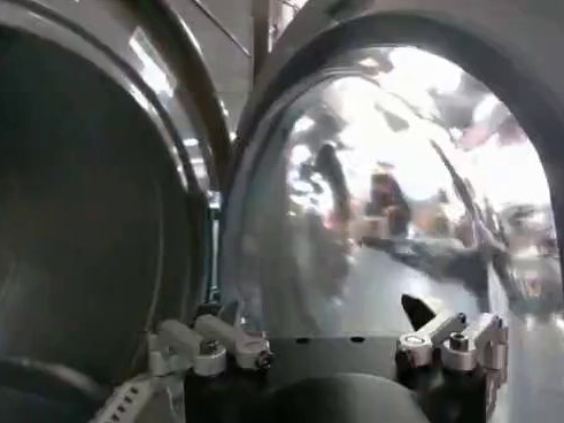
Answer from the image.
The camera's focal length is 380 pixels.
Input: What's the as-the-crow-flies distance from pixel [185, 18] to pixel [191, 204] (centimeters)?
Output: 21.4
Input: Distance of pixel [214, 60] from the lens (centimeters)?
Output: 49.6
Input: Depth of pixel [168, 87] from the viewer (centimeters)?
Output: 43.3
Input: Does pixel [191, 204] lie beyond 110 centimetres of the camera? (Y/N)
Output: N
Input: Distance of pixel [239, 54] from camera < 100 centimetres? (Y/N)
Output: Y
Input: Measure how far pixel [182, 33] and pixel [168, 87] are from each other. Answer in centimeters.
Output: 6.0
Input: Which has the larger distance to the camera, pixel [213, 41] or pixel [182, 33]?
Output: pixel [213, 41]
